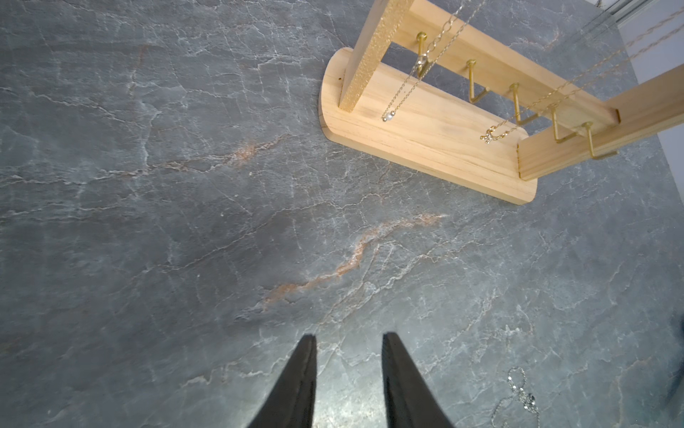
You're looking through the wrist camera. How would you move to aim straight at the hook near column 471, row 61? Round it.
Right by 0.09 m and up by 0.10 m
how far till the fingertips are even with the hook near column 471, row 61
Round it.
0.12 m
